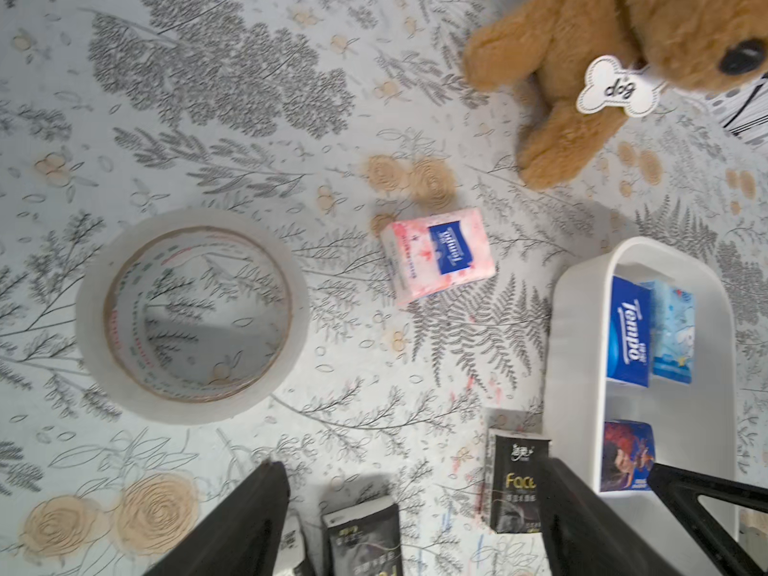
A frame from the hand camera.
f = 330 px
Prompt: Cutting the print down the middle and keeping only the right piece, would you still have most of the tape roll?
Response: no

Prompt: Is the tape roll's pixel column index in the image higher than the pink packet at pixel (438, 250)'s?
Response: no

